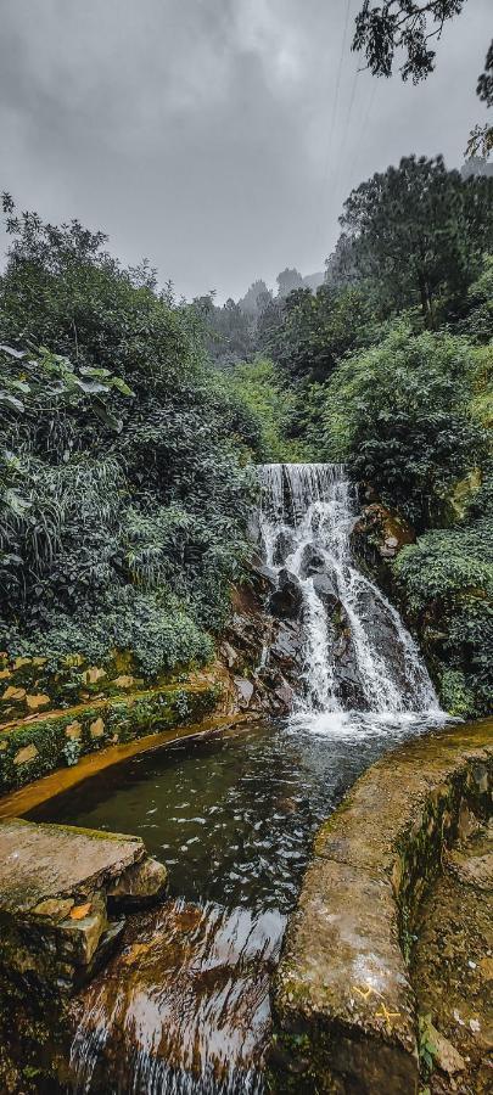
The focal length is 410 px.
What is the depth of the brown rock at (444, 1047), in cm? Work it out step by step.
Edges: (428, 1026), (464, 1070)
True span ≈ 20.4 cm
Span in pixels = √((464 − 428)² + (1070 − 1026)²) = 57 px
Distance = focal length × true span ÷ span in pixels = 410 × 20.4 ÷ 57 = 146.7 cm
